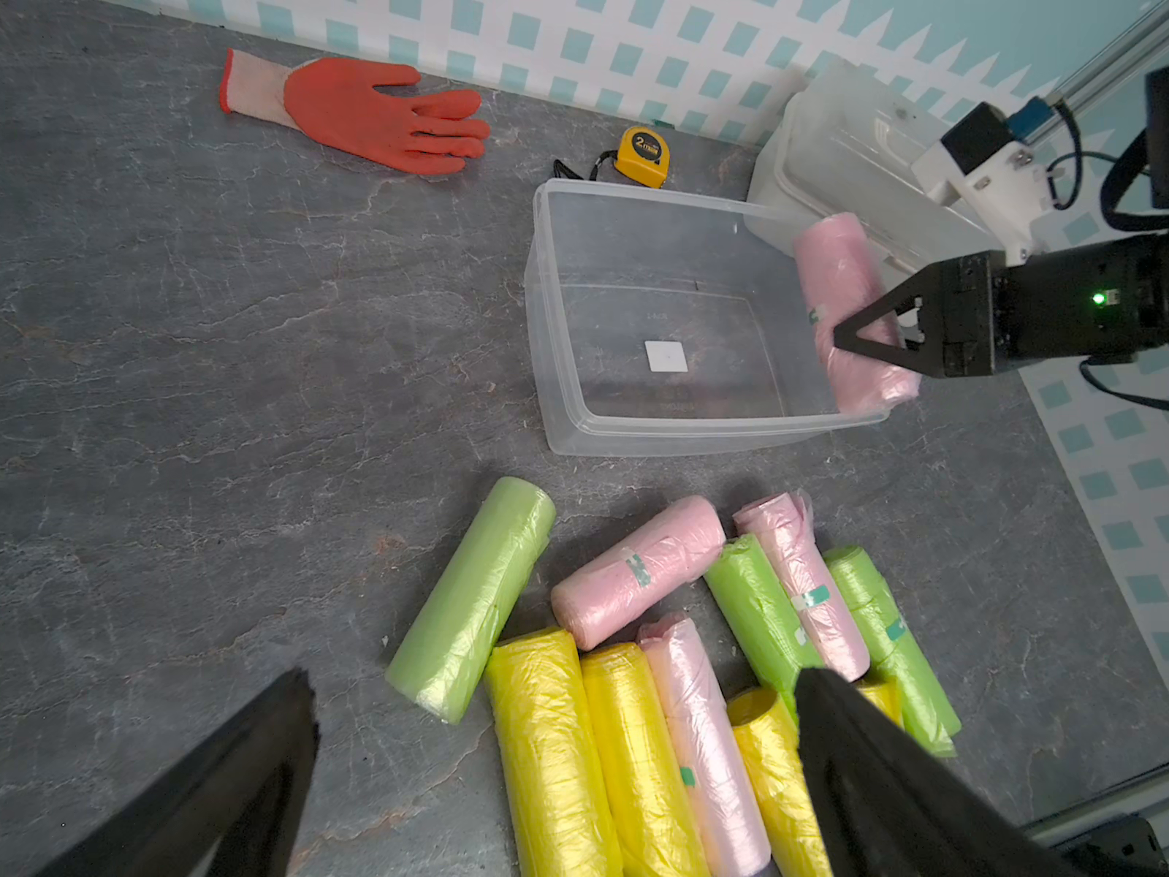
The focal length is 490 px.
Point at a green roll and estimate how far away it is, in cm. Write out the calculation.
Pixel: (438, 662)
Endpoints: (440, 578), (509, 613)
Apparent size = √((509 - 440)² + (613 - 578)²) = 77 px
True size ≈ 4.8 cm
Distance from the camera = focal length × true size / apparent size = 490 × 4.8 / 77 = 30.5 cm
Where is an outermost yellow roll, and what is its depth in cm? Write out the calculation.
Pixel: (565, 829)
Endpoints: (503, 767), (596, 750)
Apparent size = √((596 - 503)² + (767 - 750)²) = 95 px
True size ≈ 5.6 cm
Distance from the camera = focal length × true size / apparent size = 490 × 5.6 / 95 = 28.9 cm
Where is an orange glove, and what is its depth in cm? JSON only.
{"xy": [326, 99], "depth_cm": 43.7}
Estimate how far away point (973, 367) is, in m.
0.287
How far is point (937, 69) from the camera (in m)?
0.618
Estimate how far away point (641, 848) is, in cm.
28.6
